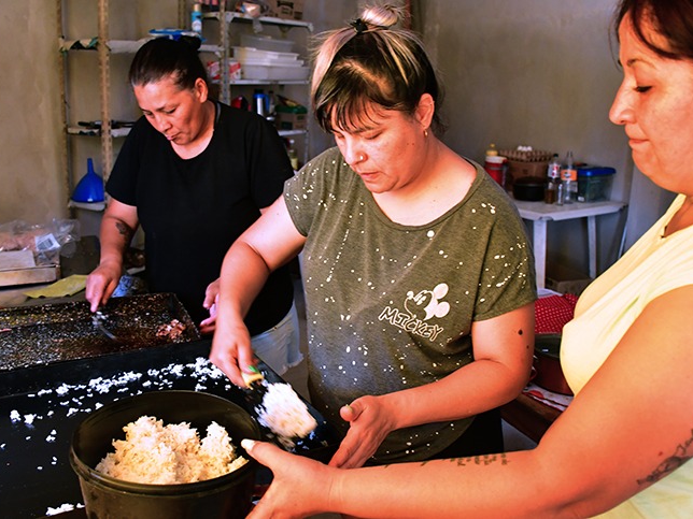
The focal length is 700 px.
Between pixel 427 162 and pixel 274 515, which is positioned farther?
pixel 427 162

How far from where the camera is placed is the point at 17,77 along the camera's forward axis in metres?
4.23

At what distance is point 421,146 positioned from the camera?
60.0 inches

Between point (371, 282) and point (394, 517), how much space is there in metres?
0.66

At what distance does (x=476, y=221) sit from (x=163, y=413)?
29.6 inches

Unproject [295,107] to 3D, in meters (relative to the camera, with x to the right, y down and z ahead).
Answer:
(-0.42, -1.25, 5.80)

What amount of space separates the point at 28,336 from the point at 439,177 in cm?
125

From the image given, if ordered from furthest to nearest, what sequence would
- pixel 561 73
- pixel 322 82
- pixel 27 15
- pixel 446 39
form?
pixel 446 39 > pixel 561 73 > pixel 27 15 > pixel 322 82

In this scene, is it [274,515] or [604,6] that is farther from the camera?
[604,6]

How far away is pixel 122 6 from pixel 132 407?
4132mm

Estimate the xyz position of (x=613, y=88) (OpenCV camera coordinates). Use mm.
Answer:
(1818, -1164, 4826)

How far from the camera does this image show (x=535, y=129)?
5481 mm

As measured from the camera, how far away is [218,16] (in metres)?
5.04

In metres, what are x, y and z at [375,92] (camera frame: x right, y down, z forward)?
(0.06, -0.34, 1.45)

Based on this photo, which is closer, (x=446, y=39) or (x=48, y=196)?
(x=48, y=196)

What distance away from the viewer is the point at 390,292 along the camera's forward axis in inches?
61.0

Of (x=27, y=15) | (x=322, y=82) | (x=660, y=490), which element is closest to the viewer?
(x=660, y=490)

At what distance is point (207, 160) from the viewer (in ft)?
8.01

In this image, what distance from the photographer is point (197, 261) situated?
246cm

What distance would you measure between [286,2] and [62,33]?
6.51 ft

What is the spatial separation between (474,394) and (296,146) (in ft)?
16.6

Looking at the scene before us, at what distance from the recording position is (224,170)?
7.96 feet

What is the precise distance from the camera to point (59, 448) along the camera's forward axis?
1.46m
